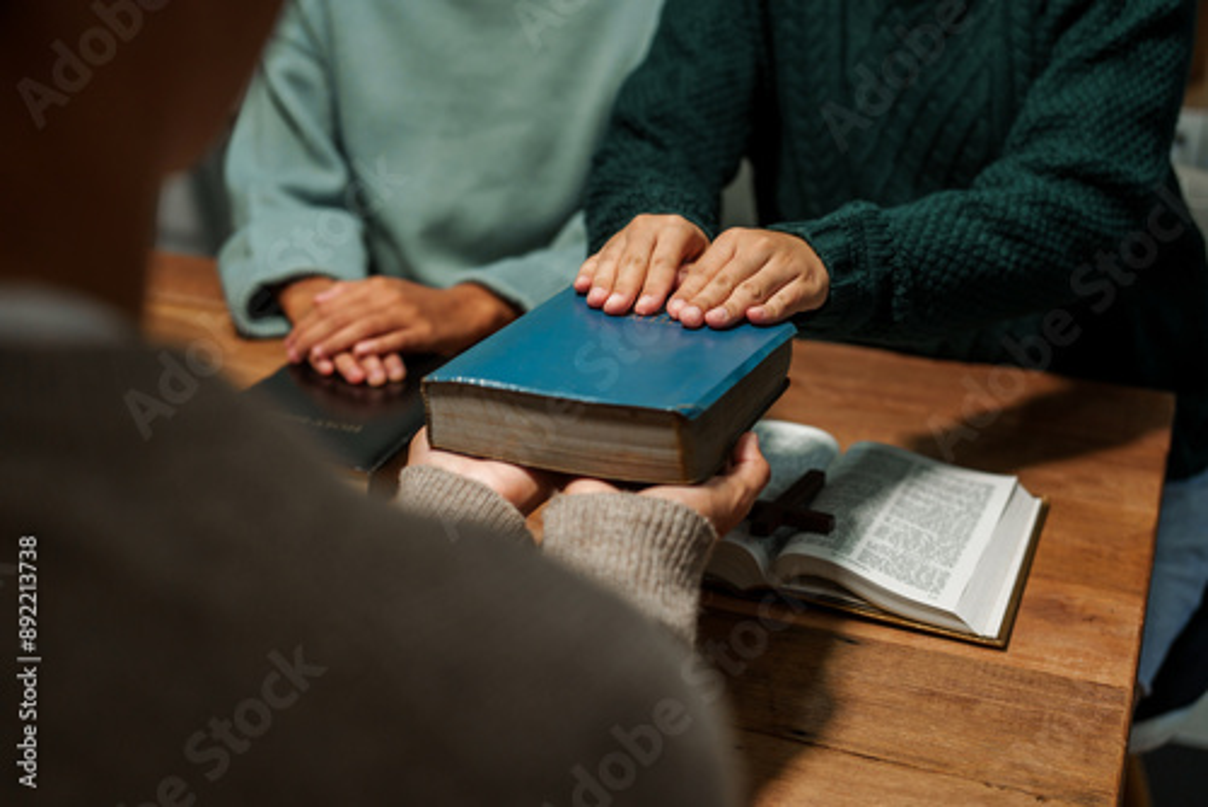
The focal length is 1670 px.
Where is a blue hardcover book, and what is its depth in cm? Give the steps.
Location: (607, 395)
Edges: (428, 399), (786, 385)
Size in pixels = √((786 − 428)² + (399 − 385)²) = 358 px
Actual size ≈ 21.8 cm
Depth = focal length × actual size ÷ size in pixels = 1670 × 21.8 ÷ 358 = 101.7 cm
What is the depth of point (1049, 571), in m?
1.151
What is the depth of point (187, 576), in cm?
67.6
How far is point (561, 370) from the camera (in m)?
1.024
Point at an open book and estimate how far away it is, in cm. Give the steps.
Location: (892, 537)
Edges: (730, 532), (1028, 561)
Size in pixels = √((1028 − 730)² + (561 − 532)²) = 299 px
Actual size ≈ 20.1 cm
Depth = focal length × actual size ÷ size in pixels = 1670 × 20.1 ÷ 299 = 112.3 cm
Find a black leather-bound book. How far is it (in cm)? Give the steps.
Location: (351, 411)
Edges: (250, 392), (421, 419)
Size in pixels = √((421 − 250)² + (419 − 392)²) = 173 px
Actual size ≈ 13.7 cm
Depth = focal length × actual size ÷ size in pixels = 1670 × 13.7 ÷ 173 = 132.2 cm
